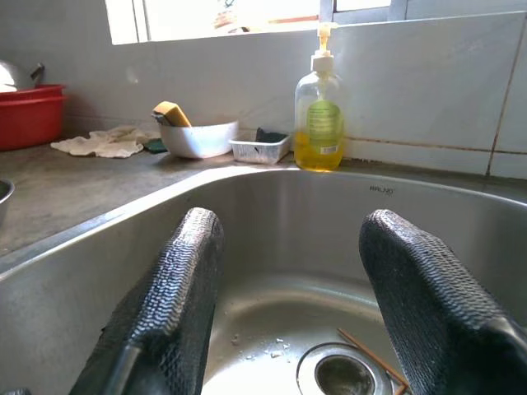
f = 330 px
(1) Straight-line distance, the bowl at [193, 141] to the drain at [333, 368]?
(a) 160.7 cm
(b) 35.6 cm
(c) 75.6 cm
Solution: b
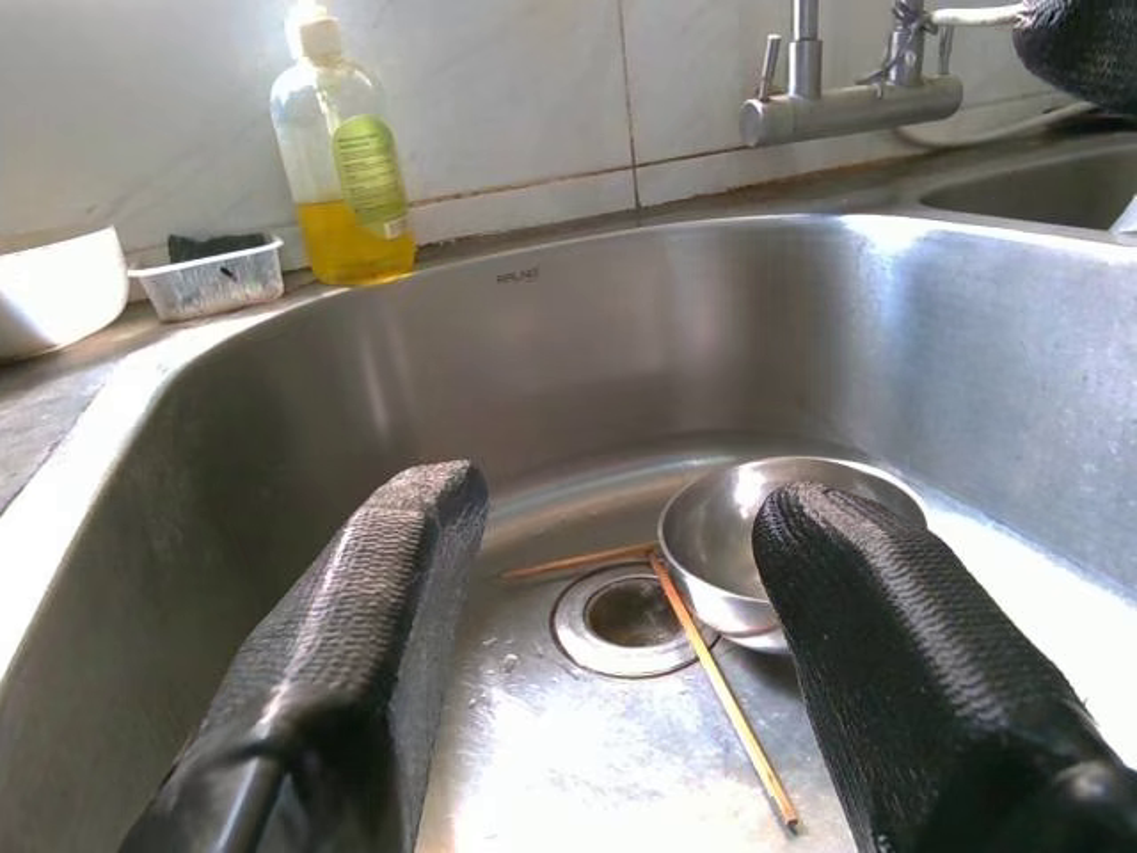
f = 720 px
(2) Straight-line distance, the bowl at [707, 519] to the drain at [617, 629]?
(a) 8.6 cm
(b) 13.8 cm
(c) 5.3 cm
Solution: a
